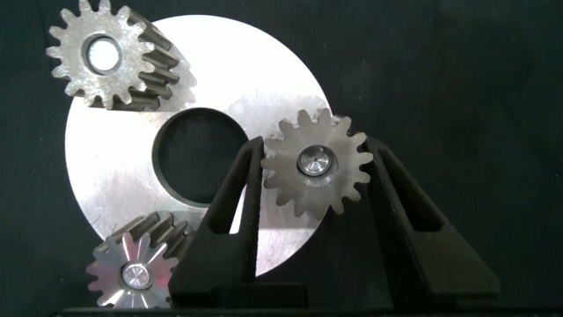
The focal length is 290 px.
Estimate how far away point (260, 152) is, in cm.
11.4
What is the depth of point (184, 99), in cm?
14.0
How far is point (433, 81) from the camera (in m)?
0.146
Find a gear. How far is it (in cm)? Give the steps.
Location: (315, 163)
Opposite edges: (310, 211), (323, 109)
Size in the image = sqrt((323 - 310)**2 + (211 - 109)**2) = 103 px
Real size ~ 3.7 cm
Distance from the camera = focal length * real size / size in the image = 290 * 3.7 / 103 = 10.4 cm
